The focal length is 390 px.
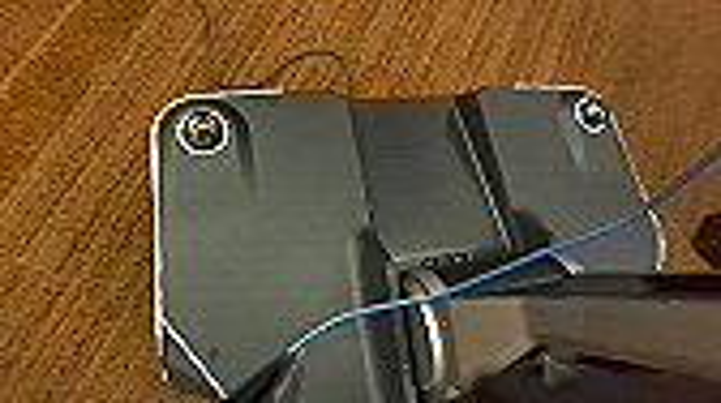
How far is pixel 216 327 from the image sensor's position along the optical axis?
38.1 centimetres

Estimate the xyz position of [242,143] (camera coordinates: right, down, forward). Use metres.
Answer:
(-0.132, -0.065, 0.437)

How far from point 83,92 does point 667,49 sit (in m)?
1.391

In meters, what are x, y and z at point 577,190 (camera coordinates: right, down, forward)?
(0.300, -0.015, 0.540)

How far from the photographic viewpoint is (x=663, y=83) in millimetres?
1039

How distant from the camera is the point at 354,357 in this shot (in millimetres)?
385

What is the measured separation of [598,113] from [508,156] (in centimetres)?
17.8

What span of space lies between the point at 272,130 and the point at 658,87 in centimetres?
109.0

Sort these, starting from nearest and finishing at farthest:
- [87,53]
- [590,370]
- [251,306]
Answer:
1. [590,370]
2. [251,306]
3. [87,53]

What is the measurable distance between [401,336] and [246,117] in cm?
29.3

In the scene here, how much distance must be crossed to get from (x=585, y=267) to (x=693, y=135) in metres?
0.837

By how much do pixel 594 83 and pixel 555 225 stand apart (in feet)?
2.183

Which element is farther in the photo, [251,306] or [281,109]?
[281,109]

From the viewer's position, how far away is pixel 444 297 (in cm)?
33.8

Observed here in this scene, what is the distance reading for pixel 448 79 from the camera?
2.864ft

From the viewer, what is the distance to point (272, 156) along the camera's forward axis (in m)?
0.441

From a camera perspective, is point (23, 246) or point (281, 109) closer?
point (281, 109)

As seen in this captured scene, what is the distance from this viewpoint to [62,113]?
0.657 metres

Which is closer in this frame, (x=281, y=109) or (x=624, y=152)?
(x=281, y=109)

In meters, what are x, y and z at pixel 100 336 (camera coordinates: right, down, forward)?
(-0.408, 0.212, 0.612)

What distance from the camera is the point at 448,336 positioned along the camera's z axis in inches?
13.11

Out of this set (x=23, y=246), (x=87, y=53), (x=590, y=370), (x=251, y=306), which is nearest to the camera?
(x=590, y=370)

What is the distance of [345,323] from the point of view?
0.392 meters
